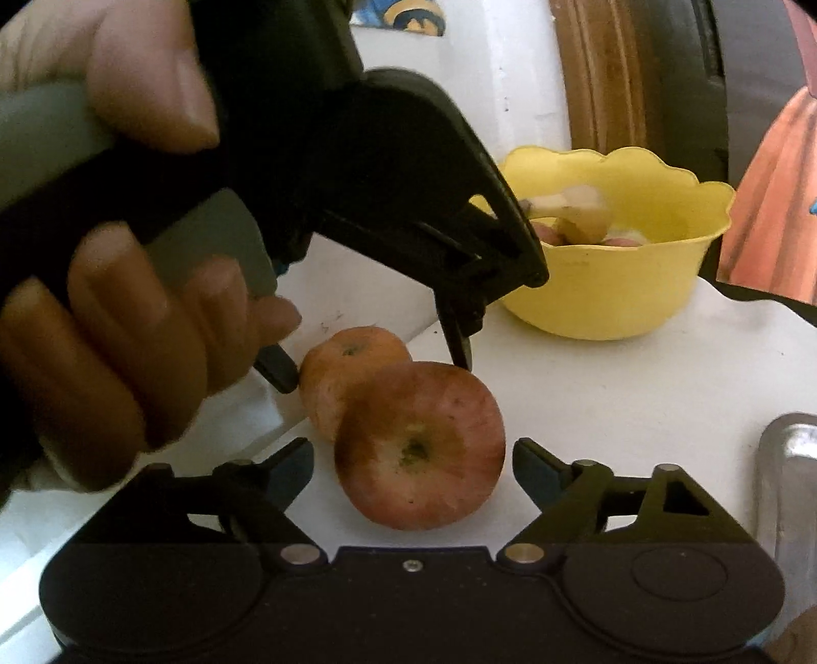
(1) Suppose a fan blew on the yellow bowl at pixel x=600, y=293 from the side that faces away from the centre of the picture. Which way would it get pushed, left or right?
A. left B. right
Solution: A
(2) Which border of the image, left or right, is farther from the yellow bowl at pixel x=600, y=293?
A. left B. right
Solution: A
